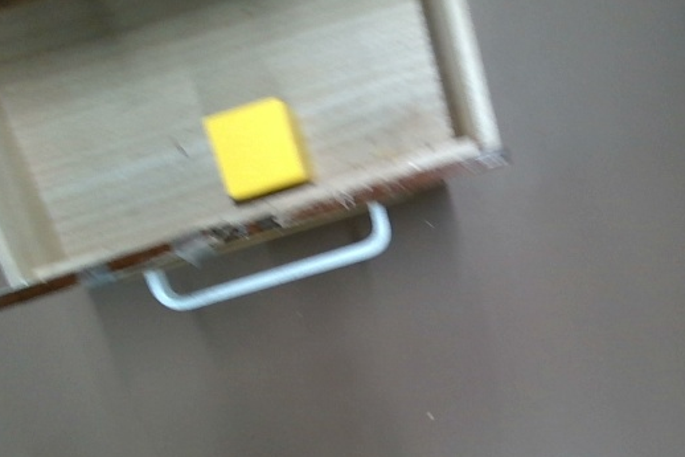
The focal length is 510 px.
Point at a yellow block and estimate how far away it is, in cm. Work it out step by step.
Position in the image: (255, 138)
Edges: (244, 105), (271, 192)
Span in pixels = sqrt((271 - 244)^2 + (192 - 105)^2) = 91 px
Actual span: about 5.8 cm
Depth = focal length * actual span / span in pixels = 510 * 5.8 / 91 = 32.5 cm
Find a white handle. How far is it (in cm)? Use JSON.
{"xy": [373, 245], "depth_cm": 34.6}
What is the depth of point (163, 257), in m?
0.342
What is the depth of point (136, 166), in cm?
36.0
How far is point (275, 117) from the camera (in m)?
0.330
